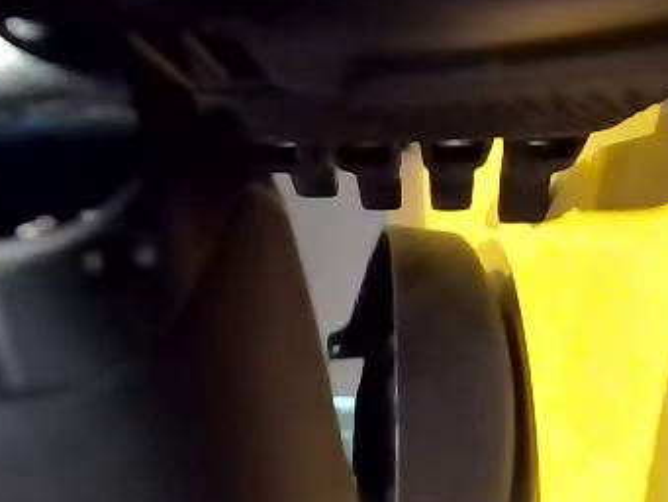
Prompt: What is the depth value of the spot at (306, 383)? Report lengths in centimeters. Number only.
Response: 7.2

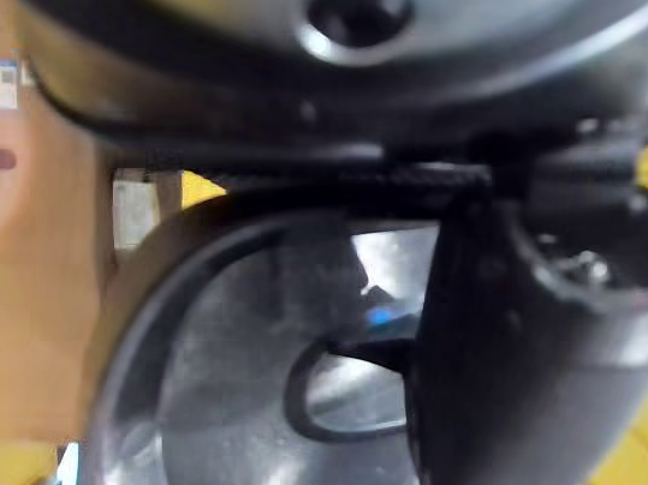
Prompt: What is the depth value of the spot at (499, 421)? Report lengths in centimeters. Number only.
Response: 5.2

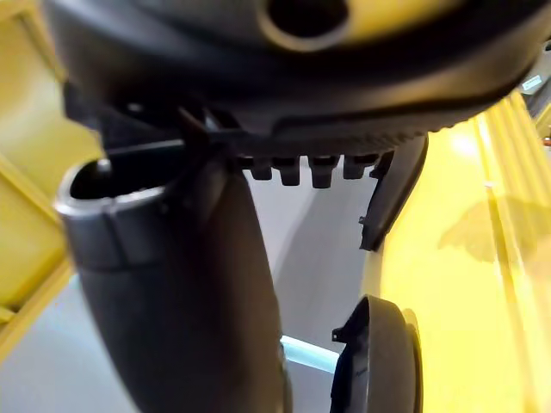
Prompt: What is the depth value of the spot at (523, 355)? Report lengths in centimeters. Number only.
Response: 12.0

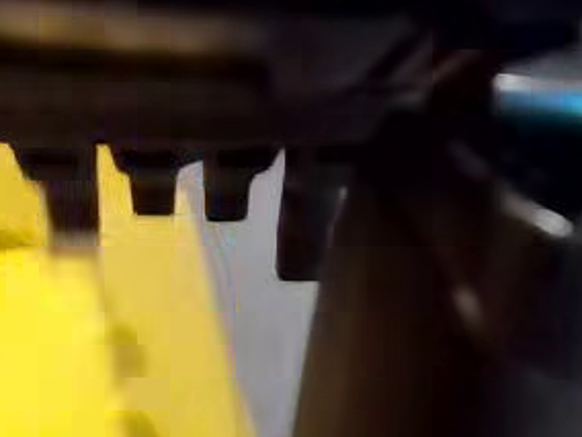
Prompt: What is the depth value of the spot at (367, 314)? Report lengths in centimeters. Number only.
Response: 6.3

